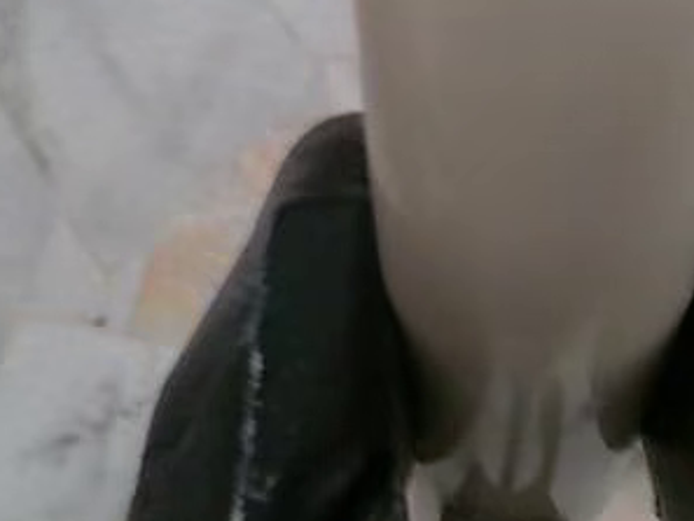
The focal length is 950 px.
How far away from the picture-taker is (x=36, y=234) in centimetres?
90.5

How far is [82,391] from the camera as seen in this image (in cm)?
83.9

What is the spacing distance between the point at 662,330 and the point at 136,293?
837mm

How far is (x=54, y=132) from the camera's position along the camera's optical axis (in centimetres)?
96.3

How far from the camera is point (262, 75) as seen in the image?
995mm

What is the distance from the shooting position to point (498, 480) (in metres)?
0.079

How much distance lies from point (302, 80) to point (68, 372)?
37.5 centimetres

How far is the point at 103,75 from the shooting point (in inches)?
39.28

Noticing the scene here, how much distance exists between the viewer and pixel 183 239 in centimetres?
90.1

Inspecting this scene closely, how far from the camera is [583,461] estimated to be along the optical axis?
0.254ft

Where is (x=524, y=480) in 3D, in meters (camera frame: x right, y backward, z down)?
(0.014, -0.078, 0.018)

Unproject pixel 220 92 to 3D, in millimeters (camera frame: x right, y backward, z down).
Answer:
(-131, -985, -176)

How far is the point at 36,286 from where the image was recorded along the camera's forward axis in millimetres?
882

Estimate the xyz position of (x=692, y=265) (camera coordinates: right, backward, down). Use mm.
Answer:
(23, -64, 0)
